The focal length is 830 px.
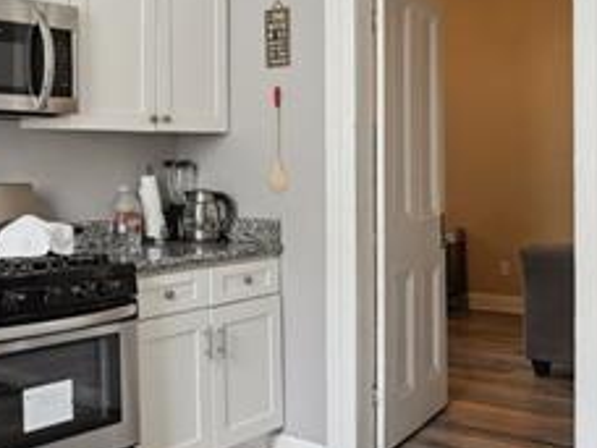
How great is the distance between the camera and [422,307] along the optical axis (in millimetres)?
3884

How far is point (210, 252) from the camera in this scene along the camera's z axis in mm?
3225

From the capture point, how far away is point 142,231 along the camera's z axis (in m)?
3.56

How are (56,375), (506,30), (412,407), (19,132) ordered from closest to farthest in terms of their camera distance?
(56,375)
(19,132)
(412,407)
(506,30)

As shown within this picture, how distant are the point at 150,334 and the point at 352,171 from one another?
1.03m

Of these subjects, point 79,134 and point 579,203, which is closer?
point 579,203

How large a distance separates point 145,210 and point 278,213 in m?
0.58

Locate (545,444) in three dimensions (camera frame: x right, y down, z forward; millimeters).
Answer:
(1032, 922, 3721)

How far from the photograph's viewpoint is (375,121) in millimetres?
3432

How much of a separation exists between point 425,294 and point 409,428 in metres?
0.60

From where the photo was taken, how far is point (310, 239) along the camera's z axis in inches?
137

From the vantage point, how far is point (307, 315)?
11.5ft

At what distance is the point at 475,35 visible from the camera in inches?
275

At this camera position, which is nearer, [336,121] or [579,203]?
[579,203]

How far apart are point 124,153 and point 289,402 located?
130cm

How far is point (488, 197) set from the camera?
7.04 metres

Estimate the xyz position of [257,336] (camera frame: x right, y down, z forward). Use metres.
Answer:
(-0.18, 0.46, 3.45)

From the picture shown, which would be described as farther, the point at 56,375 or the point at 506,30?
the point at 506,30

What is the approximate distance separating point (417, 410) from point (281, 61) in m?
1.67

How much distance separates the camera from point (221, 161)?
3731mm

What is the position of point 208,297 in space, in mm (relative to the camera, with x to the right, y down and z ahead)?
(-356, 276, 3180)

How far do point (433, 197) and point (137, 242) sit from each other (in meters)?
1.43

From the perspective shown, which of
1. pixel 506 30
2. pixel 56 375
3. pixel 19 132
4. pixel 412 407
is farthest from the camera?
pixel 506 30
